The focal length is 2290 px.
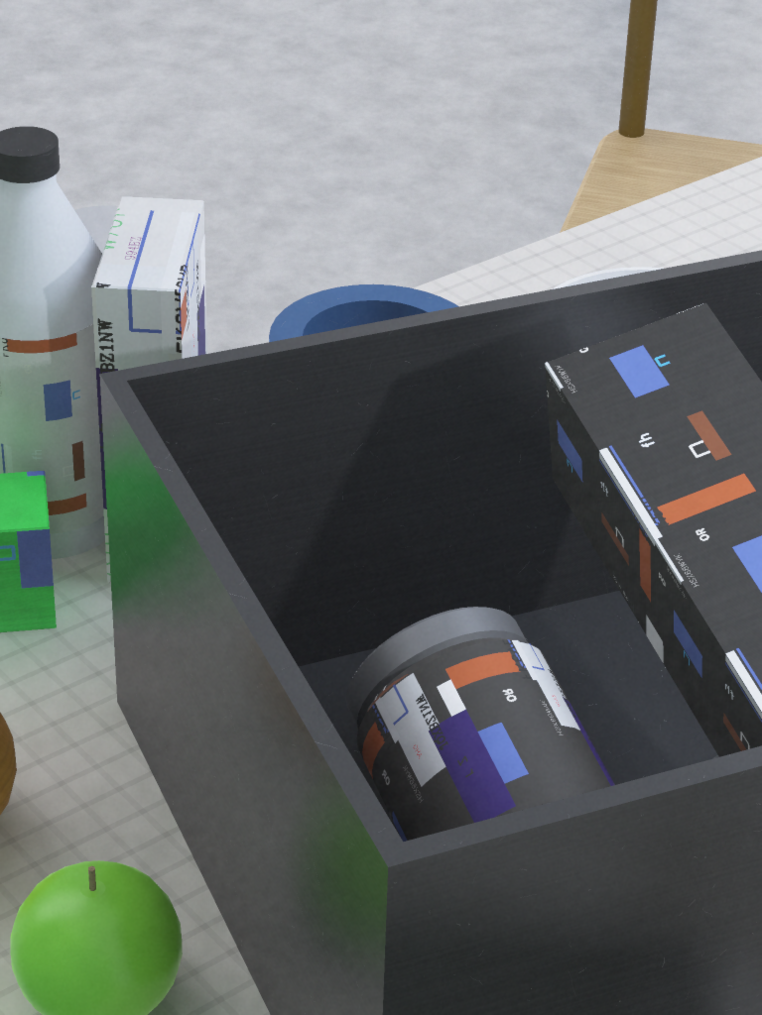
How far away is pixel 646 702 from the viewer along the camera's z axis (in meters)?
1.02

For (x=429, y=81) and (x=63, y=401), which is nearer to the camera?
(x=63, y=401)

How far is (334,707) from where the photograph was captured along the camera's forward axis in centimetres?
100.8

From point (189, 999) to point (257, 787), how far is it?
0.352ft

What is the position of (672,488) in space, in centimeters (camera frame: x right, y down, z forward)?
(10.8, -0.7, 84.7)

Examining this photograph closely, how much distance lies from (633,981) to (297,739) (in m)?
0.14

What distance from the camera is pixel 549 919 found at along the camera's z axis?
2.399 feet

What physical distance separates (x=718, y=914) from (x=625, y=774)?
21.3cm

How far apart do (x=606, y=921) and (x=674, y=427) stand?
0.681 feet

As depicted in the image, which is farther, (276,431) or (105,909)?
(276,431)

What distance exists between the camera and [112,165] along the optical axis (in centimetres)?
338.9

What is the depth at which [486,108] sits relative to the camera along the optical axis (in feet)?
11.75

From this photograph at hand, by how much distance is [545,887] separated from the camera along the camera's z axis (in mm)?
722

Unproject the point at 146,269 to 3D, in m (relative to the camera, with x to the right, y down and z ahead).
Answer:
(-0.103, -0.104, 1.003)

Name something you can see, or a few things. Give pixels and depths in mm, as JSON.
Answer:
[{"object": "bottle", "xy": [49, 340], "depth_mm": 1028}]

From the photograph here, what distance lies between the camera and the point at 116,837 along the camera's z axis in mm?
941

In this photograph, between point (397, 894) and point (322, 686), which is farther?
point (322, 686)

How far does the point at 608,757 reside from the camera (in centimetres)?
98.5
